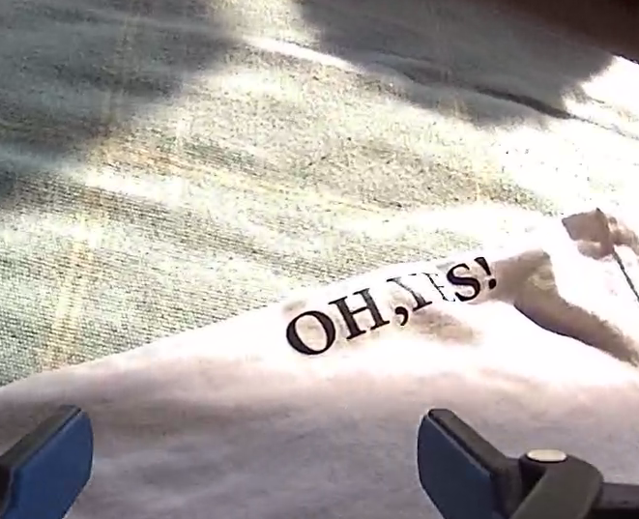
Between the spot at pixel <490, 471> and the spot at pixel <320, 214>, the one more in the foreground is the spot at pixel <490, 471>.
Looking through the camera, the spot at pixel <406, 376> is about 0.217 m away.
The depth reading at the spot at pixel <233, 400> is 0.198 m.
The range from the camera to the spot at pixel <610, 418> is 0.233 m.
